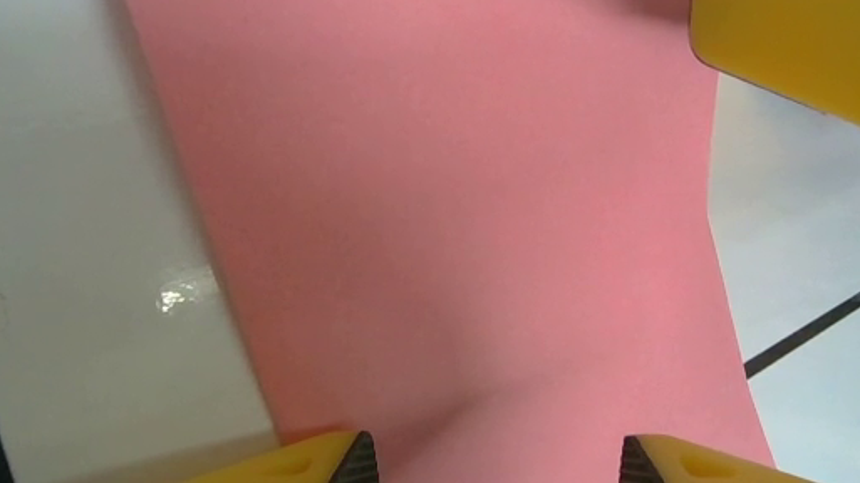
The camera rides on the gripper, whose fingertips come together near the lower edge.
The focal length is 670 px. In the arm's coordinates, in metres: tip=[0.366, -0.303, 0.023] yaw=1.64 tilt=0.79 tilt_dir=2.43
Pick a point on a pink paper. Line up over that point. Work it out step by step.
Pink paper: pixel (436, 96)
Spot straight below the gripper: (449, 443)
Gap right in the picture ≈ -0.004 m
Gap up in the picture ≈ 0.054 m
Picture right, in the arm's axes = (cos(yaw), sin(yaw)) = (cos(1.64), sin(1.64)) = (-0.069, 0.998)
Picture up, in the arm's axes = (-sin(yaw), cos(yaw)) = (-0.998, -0.069)
Move = gap right × picture right + gap up × picture up = -0.004 × (-0.069, 0.998) + 0.054 × (-0.998, -0.069) = (-0.054, -0.008) m
Target = tip + move = (0.366, -0.303) + (-0.054, -0.008) = (0.312, -0.311) m
Distance to move = √((-0.054)² + (-0.008)²) = 0.055 m
Lined up before moving (within 0.02 m)? 0.055 ≥ 0.02, so no
